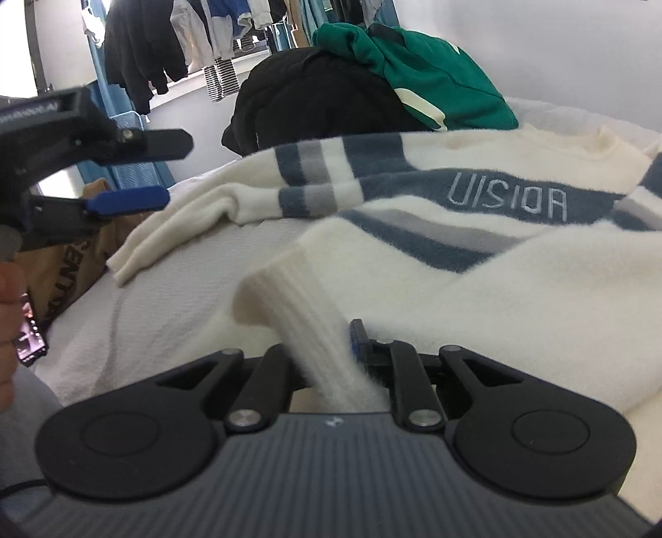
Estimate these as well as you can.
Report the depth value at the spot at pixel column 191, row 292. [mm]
The spot at pixel column 191, row 292 sits about 342 mm away.
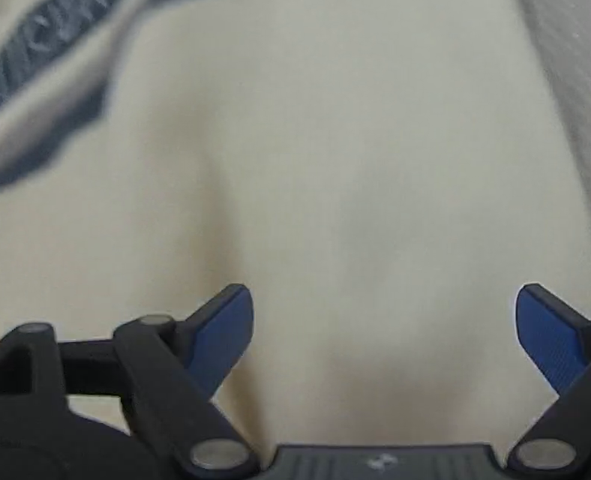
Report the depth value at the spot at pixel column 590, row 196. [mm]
The spot at pixel column 590, row 196 sits about 170 mm away.
